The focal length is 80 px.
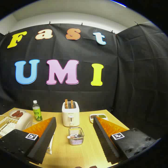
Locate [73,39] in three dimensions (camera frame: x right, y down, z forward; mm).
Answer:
(-115, -629, 777)

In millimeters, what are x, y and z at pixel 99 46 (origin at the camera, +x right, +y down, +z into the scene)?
(216, -563, 887)

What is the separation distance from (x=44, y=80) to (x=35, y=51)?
1.324ft

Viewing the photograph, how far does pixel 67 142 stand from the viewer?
0.301 meters

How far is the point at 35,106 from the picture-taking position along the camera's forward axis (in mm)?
462

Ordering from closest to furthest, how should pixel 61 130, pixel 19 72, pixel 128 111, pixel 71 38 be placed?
pixel 61 130 → pixel 19 72 → pixel 71 38 → pixel 128 111

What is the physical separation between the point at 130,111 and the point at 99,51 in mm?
985

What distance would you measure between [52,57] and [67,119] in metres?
0.692

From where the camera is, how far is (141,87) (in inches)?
29.14

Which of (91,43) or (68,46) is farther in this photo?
(91,43)

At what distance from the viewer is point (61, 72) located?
75.6 cm

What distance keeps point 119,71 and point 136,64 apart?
0.274 metres

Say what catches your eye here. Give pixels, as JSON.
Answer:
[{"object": "wooden table", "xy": [86, 151]}]

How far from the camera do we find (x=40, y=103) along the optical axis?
705 millimetres

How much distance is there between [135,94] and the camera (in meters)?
0.798

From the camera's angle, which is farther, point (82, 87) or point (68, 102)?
point (82, 87)

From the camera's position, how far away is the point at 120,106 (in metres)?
0.952

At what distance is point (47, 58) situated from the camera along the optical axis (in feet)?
2.309
